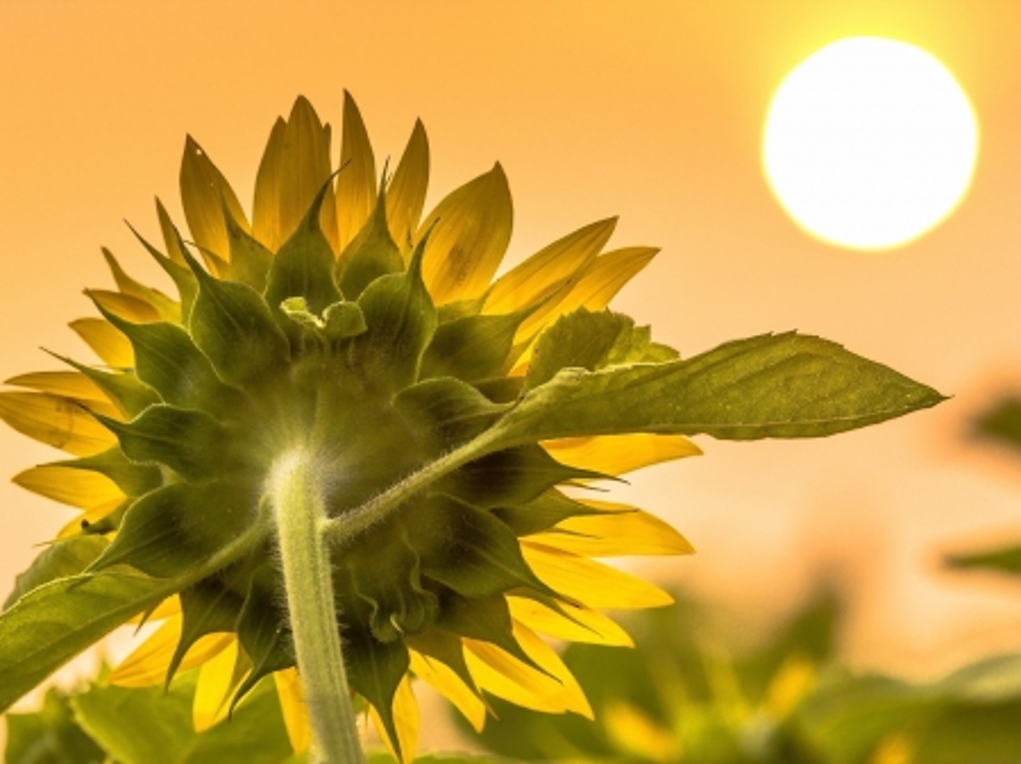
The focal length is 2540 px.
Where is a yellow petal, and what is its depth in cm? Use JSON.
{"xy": [616, 533], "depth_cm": 76.0}
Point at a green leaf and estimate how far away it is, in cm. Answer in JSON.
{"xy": [722, 393], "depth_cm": 61.0}
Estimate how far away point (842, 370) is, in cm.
60.1
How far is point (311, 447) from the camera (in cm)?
68.4
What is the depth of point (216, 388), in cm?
70.0
